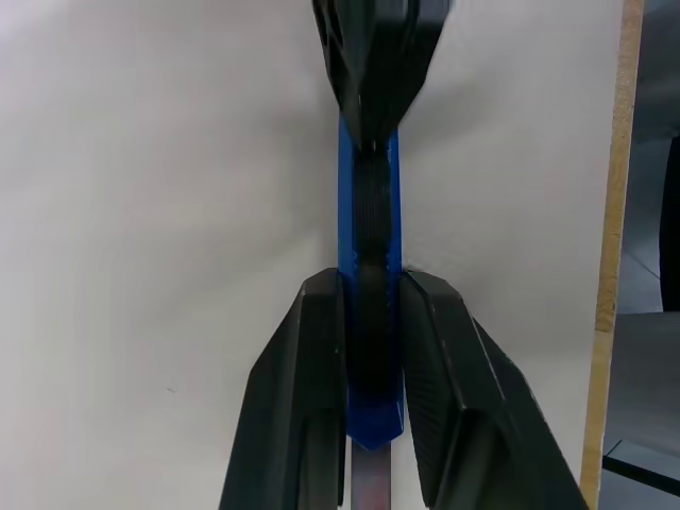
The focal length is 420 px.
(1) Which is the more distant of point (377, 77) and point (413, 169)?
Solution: point (413, 169)
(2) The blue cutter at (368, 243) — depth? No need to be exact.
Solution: 94 mm
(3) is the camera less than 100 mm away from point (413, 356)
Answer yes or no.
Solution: yes
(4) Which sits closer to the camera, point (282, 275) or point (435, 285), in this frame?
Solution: point (435, 285)
